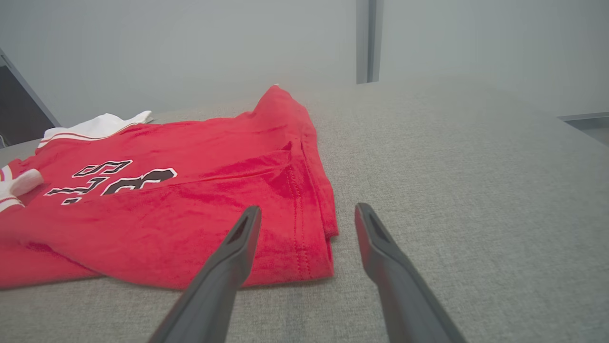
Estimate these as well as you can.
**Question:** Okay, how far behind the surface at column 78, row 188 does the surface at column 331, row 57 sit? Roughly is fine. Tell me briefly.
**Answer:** About 417 millimeters further away.

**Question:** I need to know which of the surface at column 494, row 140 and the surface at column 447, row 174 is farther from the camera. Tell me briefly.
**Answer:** Farther: the surface at column 494, row 140

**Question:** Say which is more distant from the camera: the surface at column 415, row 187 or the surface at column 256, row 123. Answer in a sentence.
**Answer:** The surface at column 256, row 123 is deeper.

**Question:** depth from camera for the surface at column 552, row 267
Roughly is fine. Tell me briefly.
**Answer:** Close to 136 millimeters.

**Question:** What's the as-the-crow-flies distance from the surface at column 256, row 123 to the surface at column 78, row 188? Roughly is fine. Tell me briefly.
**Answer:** Close to 193 millimeters.

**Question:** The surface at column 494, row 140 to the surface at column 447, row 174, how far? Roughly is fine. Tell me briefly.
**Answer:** Somewhere around 81 millimeters.

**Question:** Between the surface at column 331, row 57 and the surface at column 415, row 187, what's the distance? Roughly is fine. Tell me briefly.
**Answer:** approx 587 millimeters

